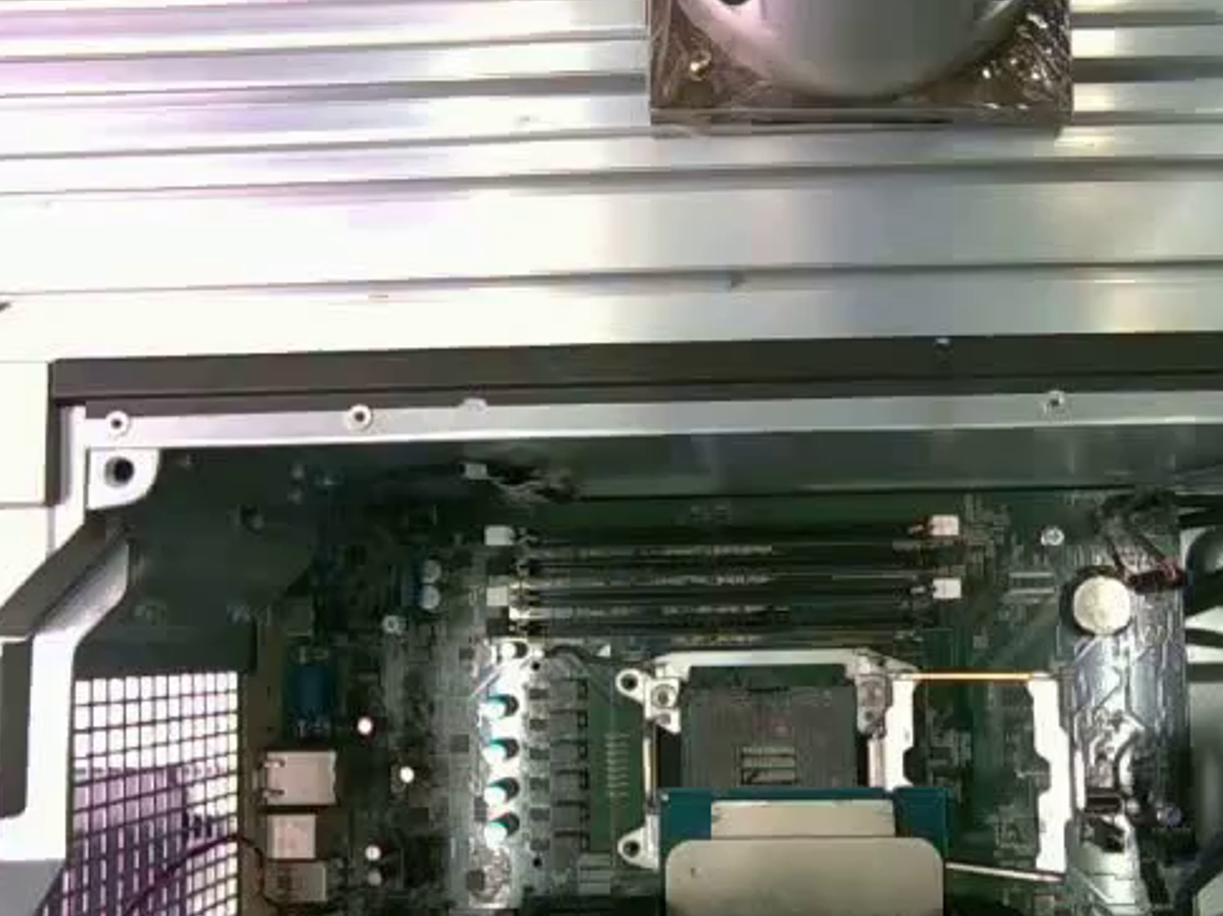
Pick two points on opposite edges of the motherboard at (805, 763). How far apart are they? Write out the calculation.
Actual size ~ 30.1 cm
Opposite edges: (265, 769), (1185, 759)
Size in the image = sqrt((1185 - 265)**2 + (769 - 759)**2) = 920 px
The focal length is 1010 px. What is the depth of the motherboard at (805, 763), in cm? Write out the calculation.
Distance from the camera = focal length * actual size / size in the image = 1010 * 30.1 / 920 = 33.0 cm
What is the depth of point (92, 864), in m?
0.239
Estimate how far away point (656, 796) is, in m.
0.336
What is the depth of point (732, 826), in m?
0.156
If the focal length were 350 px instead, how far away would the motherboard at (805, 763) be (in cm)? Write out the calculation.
Distance from the camera = focal length * actual size / size in the image = 350 * 30.1 / 920 = 11.5 cm
